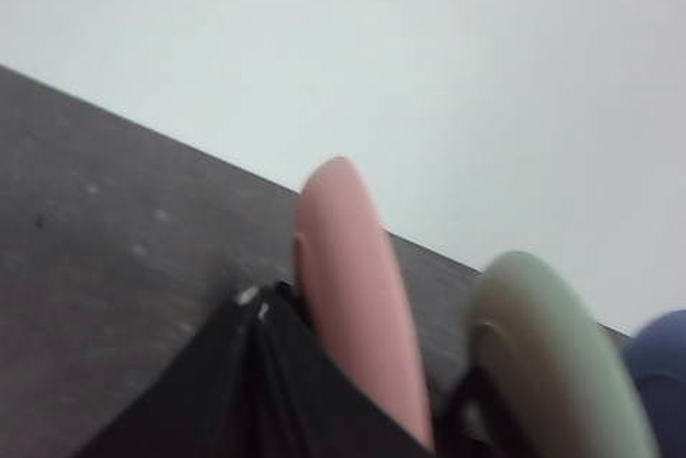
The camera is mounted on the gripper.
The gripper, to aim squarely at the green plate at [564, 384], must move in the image down.
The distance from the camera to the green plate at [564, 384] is 13in.
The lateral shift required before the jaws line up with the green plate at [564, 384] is 6in right.
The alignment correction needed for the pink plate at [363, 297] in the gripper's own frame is 2in right and 4in down.
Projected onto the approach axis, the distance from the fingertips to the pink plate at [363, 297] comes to 6in.
